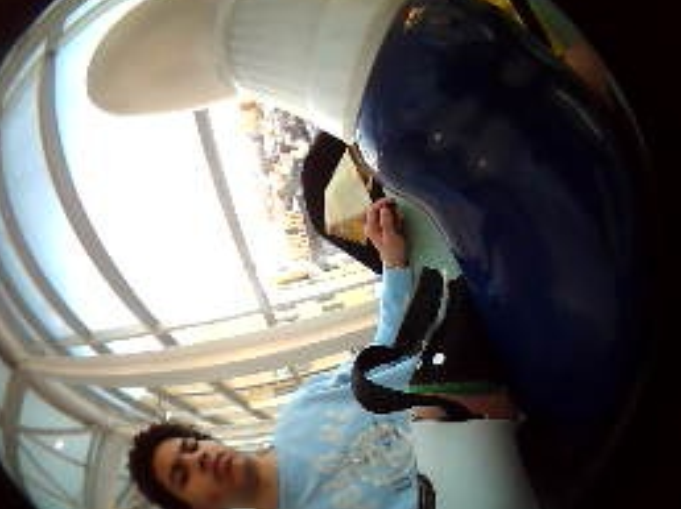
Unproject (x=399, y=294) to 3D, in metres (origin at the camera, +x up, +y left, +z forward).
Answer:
(-0.082, -0.125, 0.420)

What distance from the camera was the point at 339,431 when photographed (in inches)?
12.11

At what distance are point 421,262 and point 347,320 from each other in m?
1.382

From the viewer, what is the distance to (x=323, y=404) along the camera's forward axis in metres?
0.374

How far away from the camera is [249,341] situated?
4.829 feet

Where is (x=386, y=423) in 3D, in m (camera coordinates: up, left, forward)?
(-0.300, -0.092, 0.294)

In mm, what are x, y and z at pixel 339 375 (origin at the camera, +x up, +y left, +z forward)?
(-279, -3, 425)

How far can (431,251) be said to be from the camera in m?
0.333

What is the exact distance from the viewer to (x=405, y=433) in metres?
0.268

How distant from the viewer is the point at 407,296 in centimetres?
42.1

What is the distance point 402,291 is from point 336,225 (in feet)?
1.155

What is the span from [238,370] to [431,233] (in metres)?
1.649

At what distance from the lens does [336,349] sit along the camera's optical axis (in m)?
1.495

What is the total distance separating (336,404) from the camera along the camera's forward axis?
14.23 inches

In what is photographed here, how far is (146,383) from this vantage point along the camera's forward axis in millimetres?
1064
